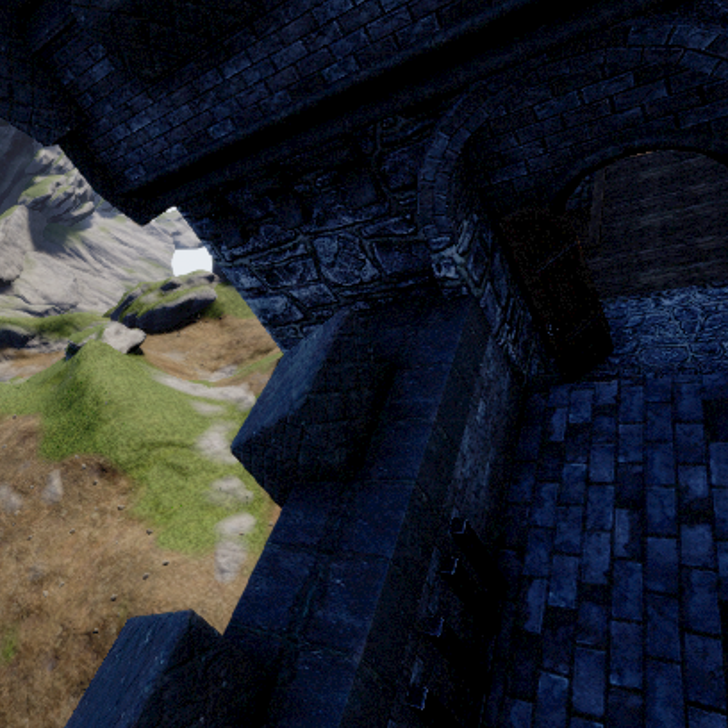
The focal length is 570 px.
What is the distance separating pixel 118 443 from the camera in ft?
89.8

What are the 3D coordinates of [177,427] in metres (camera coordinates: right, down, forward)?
(-9.84, 3.23, 29.54)

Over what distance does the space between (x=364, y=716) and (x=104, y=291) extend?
80.9m

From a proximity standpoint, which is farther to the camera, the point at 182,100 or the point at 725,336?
the point at 725,336

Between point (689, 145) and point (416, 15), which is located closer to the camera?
point (416, 15)

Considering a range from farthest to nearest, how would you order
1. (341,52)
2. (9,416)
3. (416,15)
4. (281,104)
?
(9,416) → (281,104) → (341,52) → (416,15)

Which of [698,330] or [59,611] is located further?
[59,611]

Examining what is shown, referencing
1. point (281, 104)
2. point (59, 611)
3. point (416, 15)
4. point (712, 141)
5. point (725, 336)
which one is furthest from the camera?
point (59, 611)

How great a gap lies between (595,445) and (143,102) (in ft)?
19.7

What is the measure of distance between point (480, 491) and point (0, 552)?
25930 millimetres

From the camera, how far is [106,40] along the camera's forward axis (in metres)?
4.64

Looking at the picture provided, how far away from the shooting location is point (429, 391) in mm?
5662

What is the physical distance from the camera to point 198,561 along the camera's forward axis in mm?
22130

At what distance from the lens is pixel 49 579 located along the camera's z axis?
74.7 ft

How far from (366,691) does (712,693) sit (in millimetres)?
2547

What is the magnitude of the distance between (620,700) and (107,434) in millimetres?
27225

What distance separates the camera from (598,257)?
9.42 m

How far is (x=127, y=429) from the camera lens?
28.1m

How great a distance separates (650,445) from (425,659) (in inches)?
125

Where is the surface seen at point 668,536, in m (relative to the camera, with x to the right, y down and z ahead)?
(2.68, 1.50, 5.52)

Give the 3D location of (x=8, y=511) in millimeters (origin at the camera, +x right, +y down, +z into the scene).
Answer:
(-16598, 6782, 25909)

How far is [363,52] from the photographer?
4533 mm

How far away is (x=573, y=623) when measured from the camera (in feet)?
17.6
